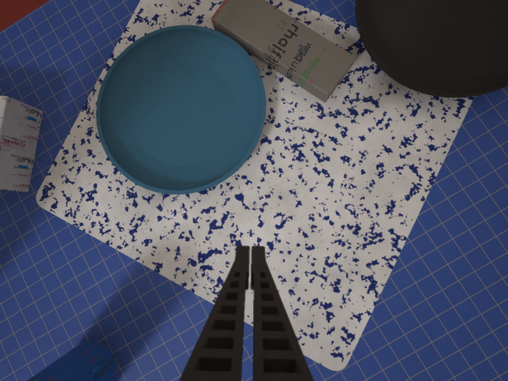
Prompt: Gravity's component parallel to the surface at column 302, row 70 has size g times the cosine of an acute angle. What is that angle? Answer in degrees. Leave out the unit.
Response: 89

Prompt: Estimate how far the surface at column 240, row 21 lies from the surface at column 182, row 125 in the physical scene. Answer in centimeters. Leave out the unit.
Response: 14.2

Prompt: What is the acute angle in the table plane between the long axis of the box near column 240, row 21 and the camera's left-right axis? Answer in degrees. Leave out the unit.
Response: 36

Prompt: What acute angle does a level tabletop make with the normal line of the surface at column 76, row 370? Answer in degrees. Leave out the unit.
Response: 0

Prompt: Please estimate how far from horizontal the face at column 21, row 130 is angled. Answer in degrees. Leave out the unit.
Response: 90

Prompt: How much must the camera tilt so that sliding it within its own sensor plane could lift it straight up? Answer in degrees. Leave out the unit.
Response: 84

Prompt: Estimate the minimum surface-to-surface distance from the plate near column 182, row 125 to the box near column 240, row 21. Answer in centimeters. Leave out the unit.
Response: 0.5

